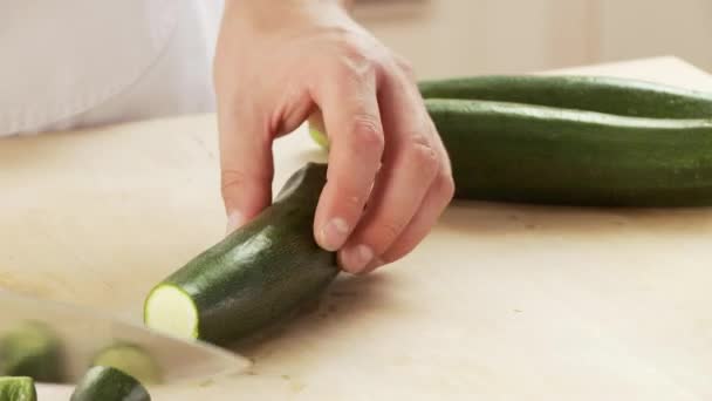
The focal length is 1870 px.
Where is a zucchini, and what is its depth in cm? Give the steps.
Pixel: (250, 271)
Edge pixels: (168, 332), (324, 182)
Apparent span = √((324 − 168)² + (332 − 182)²) = 216 px
Real span ≈ 9.5 cm
Distance = focal length × real span ÷ apparent span = 1870 × 9.5 ÷ 216 = 82.2 cm
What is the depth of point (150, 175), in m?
1.028
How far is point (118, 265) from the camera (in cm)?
90.6
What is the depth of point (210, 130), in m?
1.091
